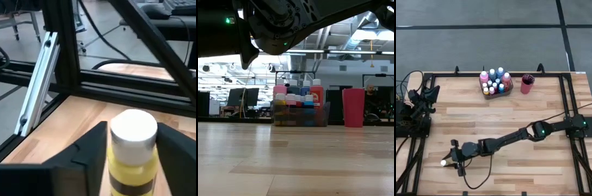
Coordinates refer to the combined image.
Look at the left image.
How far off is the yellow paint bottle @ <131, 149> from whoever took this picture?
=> Looks like 0.094 metres.
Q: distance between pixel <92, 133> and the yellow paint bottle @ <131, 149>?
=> They're about 0.024 metres apart.
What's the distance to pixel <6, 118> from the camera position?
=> Pixel <6, 118> sits about 1.572 metres away.
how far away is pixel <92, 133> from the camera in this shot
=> The camera is 0.087 metres from pixel <92, 133>.
